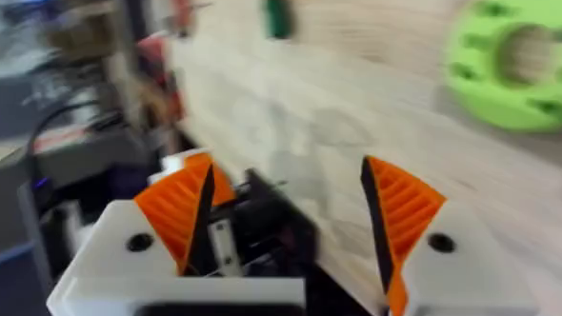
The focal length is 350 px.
Question: Estimate depth: the surface at (553,9). [cm] Just the number.
Answer: 17.7

Question: For this image, is the surface at (357,194) less than 80 centimeters away from the camera? Yes or no?
Answer: Yes.

Question: From where this photo was taken, how far away is the surface at (236,87) in cm? Just the number.
Answer: 57.7

Question: How much farther into the scene does the surface at (345,251) lie than the surface at (393,141) in cm? Just the number.
Answer: 12.7

Question: What is the depth value of the surface at (10,181) in cm? Just the number.
Answer: 291.8

Question: please estimate depth for the surface at (430,287)
[cm] Just the number.
Answer: 9.9

